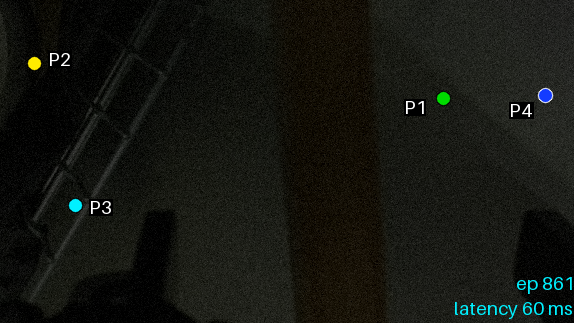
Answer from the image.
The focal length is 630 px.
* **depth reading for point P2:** 37.8 centimetres
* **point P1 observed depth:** 17.0 centimetres
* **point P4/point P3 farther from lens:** Point P3
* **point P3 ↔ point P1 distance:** 25.3 centimetres
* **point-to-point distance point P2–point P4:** 30.3 centimetres
